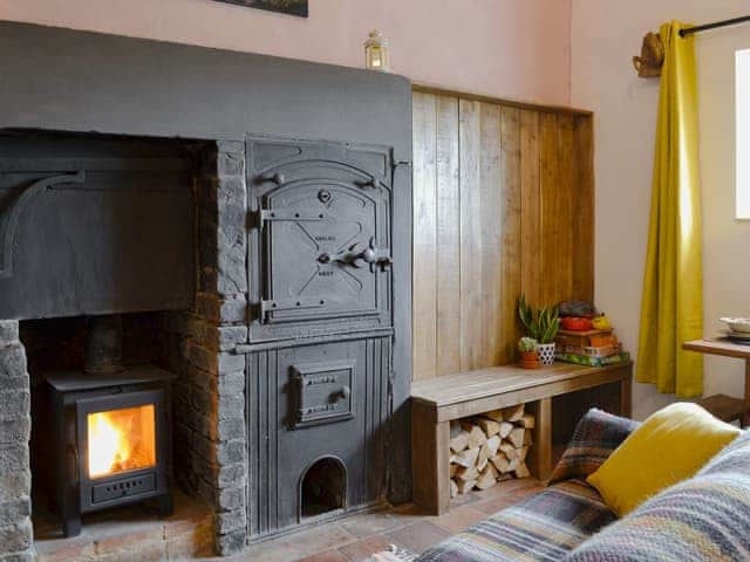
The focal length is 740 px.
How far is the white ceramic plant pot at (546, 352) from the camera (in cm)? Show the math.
Edge pixels: (547, 343), (547, 365)
Actual size ≈ 11.6 cm
Size in pixels = 365 − 343 = 22 px
Depth = focal length × actual size / size in pixels = 740 × 11.6 / 22 = 390.2 cm
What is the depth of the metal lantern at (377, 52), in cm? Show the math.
Edge pixels: (376, 28), (377, 70)
Actual size ≈ 17.7 cm
Size in pixels = √((377 − 376)² + (70 − 28)²) = 42 px
Depth = focal length × actual size / size in pixels = 740 × 17.7 / 42 = 311.9 cm
